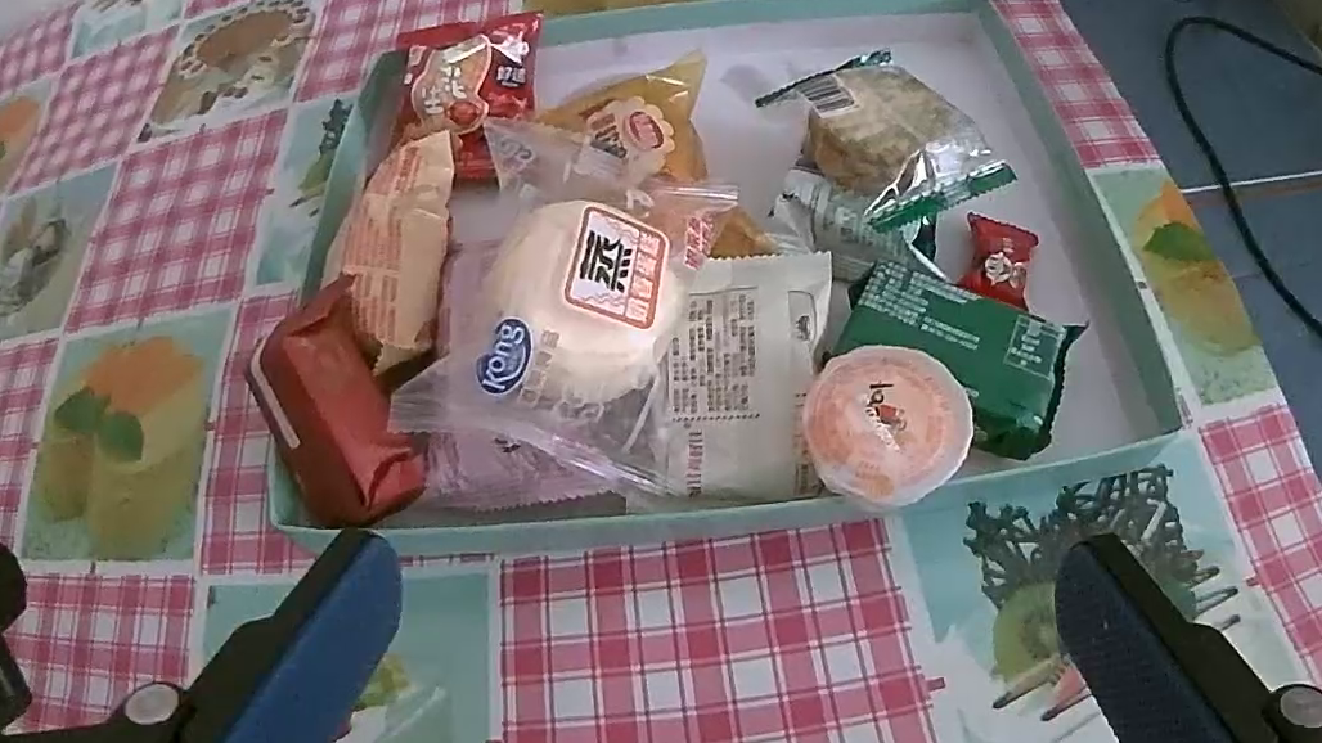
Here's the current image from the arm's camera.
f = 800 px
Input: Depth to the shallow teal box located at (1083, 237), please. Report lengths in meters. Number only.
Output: 0.282
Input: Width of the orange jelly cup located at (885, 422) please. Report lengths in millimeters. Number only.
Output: 48
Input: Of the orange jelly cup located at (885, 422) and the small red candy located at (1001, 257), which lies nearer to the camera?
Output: orange jelly cup
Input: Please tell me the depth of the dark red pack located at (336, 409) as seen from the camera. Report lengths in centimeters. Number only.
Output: 21.2
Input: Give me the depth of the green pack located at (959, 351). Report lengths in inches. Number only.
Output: 9.4
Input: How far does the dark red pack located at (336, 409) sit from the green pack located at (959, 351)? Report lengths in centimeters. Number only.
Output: 19.0
